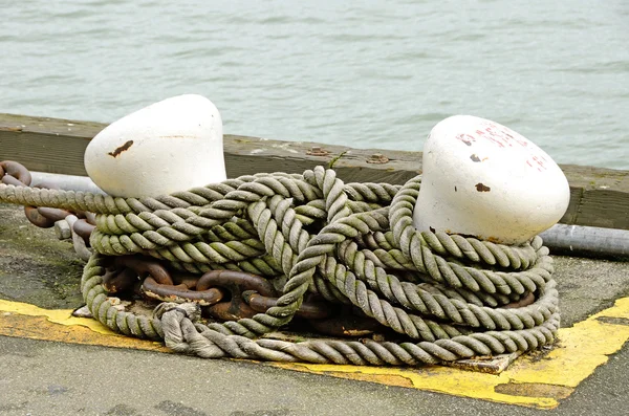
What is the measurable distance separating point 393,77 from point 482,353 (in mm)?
16538

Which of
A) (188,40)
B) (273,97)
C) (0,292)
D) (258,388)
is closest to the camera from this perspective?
(258,388)

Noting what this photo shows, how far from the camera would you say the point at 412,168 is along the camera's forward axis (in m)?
8.48

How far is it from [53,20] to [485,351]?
895 inches

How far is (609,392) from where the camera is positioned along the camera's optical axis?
5630mm

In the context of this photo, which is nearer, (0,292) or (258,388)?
(258,388)

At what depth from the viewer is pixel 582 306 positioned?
23.6 feet

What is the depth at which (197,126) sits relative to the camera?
261 inches

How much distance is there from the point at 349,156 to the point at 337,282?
9.29 ft

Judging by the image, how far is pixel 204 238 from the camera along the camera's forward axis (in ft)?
21.4

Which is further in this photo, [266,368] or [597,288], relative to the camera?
[597,288]

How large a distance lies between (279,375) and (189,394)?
41cm

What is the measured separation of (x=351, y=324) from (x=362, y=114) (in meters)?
13.8

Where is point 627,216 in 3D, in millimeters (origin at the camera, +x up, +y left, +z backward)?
(-37, -1378, -8240)

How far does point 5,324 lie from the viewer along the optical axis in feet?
21.5

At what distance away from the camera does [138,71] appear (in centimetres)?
2326

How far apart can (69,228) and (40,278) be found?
449mm

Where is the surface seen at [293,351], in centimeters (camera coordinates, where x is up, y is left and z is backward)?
(-46, 7, -597)

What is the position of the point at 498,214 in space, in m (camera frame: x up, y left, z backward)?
(-0.02, -0.58, -5.94)

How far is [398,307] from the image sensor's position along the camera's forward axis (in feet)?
19.9

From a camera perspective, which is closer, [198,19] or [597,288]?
[597,288]

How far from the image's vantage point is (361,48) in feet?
80.9

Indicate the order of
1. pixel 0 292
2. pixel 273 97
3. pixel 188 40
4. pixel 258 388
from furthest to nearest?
pixel 188 40
pixel 273 97
pixel 0 292
pixel 258 388
